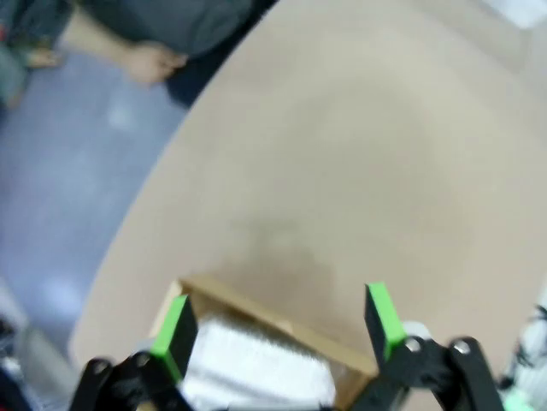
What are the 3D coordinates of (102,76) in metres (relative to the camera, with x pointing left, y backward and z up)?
(0.983, -1.447, 0.752)

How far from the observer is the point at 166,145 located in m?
1.369

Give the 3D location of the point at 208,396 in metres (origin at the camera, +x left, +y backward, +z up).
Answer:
(0.077, -0.300, -0.209)

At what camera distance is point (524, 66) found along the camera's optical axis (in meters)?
0.379

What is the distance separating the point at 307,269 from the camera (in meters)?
0.378

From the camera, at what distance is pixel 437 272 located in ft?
1.193

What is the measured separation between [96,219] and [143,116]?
1.830ft

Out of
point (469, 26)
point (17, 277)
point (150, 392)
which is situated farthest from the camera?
point (17, 277)

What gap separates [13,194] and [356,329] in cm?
206.1

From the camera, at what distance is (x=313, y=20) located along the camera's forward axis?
412mm

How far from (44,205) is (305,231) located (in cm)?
167.3

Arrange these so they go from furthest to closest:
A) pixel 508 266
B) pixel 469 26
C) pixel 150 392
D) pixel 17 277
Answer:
pixel 17 277
pixel 469 26
pixel 508 266
pixel 150 392

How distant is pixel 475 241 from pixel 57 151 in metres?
1.877

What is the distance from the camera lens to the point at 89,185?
4.527 feet

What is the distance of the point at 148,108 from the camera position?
4.580ft

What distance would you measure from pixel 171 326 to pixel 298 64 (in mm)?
393

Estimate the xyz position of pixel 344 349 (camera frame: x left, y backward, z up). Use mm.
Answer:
(-81, -341, -167)

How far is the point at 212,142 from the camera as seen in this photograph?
405 mm

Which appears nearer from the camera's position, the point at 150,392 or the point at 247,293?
the point at 150,392

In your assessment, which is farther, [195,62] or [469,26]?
[195,62]

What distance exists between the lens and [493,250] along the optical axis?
0.359 m

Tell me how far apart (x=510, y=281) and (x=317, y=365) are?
308mm

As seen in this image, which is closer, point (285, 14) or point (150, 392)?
point (150, 392)
